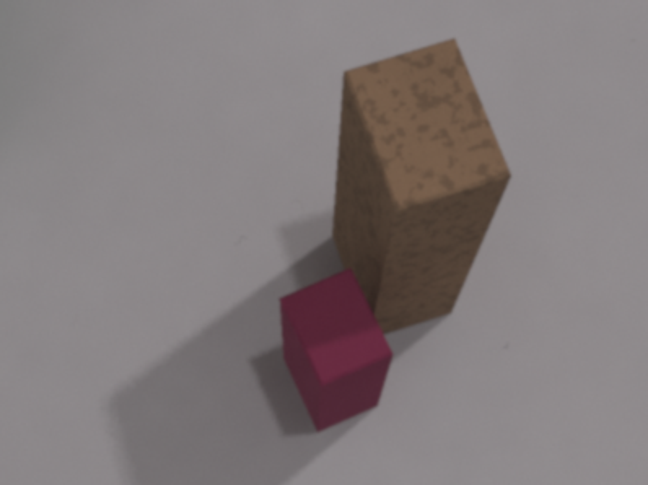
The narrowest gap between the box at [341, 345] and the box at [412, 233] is 7 millimetres.
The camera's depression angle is 70°.
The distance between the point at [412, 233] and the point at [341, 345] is 39 millimetres.
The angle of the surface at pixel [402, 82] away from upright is 90°.
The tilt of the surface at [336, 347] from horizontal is 0°.
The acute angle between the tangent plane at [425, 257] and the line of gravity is 0°.
